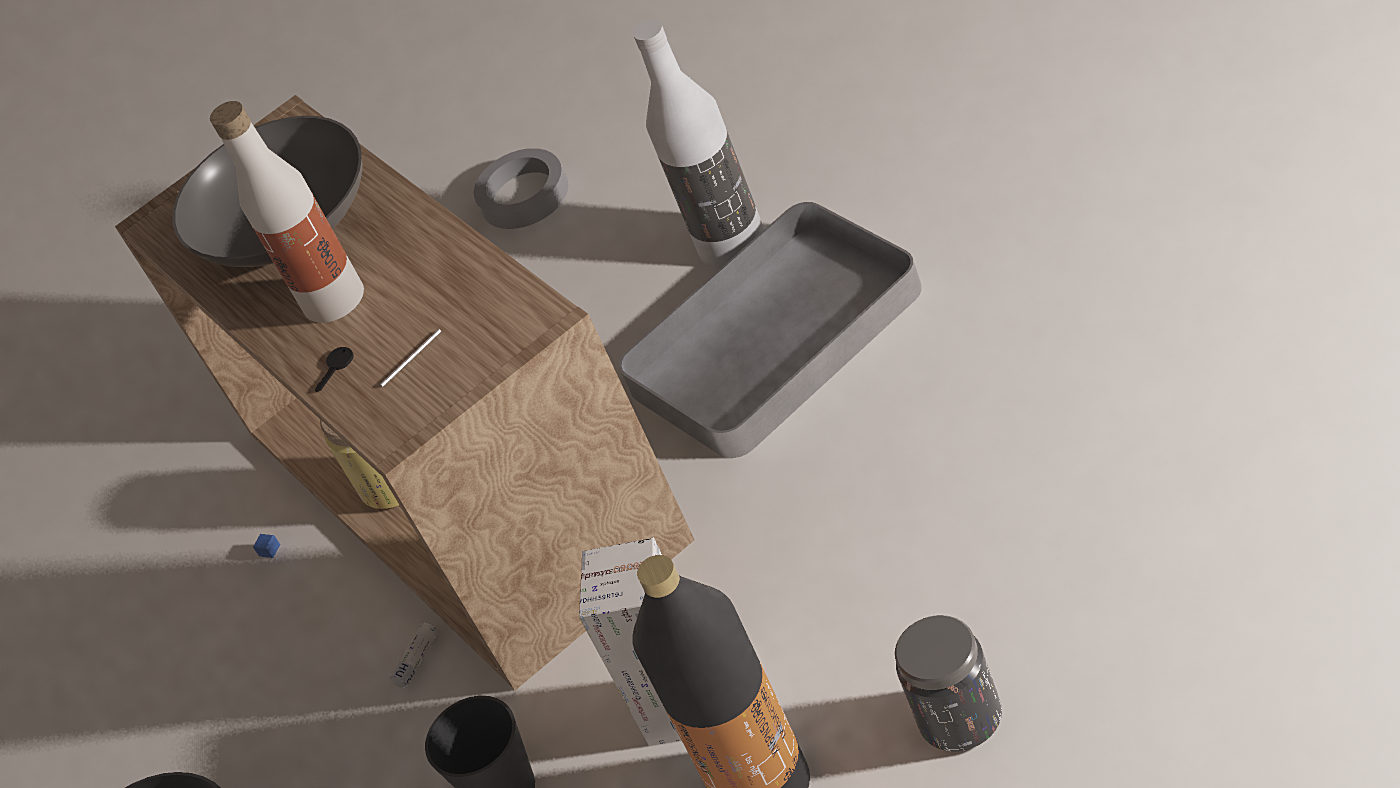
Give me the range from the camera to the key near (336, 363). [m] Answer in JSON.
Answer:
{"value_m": 2.12}
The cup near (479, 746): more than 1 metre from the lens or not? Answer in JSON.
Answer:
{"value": true}
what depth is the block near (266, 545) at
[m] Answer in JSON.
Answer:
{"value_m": 2.43}
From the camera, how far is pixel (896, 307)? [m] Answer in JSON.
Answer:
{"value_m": 2.41}
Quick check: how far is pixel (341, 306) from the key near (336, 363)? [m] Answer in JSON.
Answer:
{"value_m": 0.06}
